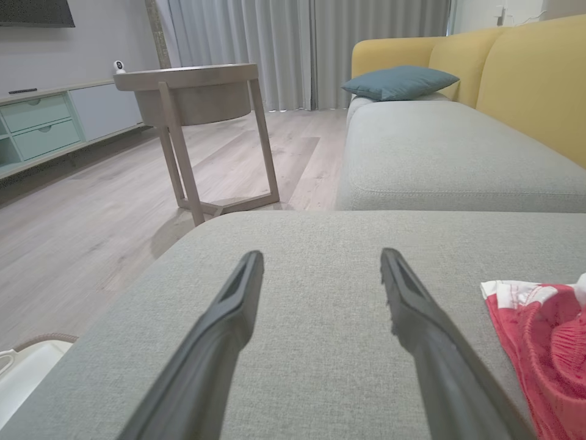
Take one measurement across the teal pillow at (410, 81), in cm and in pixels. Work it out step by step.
True span ≈ 65.6 cm
Edge pixels: (342, 86), (458, 79)
Apparent span = √((458 - 342)² + (86 - 79)²) = 116 px
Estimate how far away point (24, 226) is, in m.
1.289
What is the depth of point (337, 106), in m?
3.595
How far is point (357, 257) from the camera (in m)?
0.341
